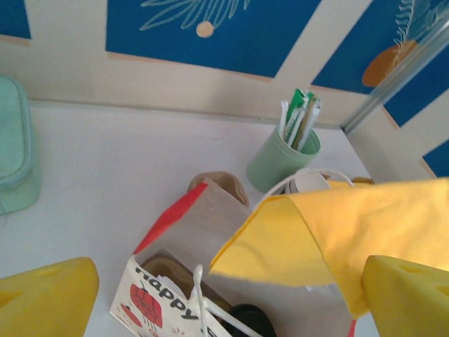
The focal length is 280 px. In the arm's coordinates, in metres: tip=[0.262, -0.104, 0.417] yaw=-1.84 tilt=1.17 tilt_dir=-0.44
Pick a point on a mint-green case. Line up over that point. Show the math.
Mint-green case: pixel (19, 161)
Going straight down, the gripper lands: below the image
Offset right in the image ≈ -0.210 m
Offset up in the image ≈ 0.232 m
Image right, in the arm's axes = (cos(yaw), sin(yaw)) = (cos(-1.84), sin(-1.84)) = (-0.266, -0.964)
Image up, in the arm's axes = (-sin(yaw), cos(yaw)) = (0.964, -0.266)
Move = offset right × image right + offset up × image up = -0.210 × (-0.266, -0.964) + 0.232 × (0.964, -0.266) = (0.280, 0.141) m
New position = tip + move = (0.262, -0.104) + (0.280, 0.141) = (0.542, 0.037) m
Length of the move = √(0.280² + 0.141²) = 0.313 m
Lined up already (within 0.02 m)? 0.313 ≥ 0.02, so no
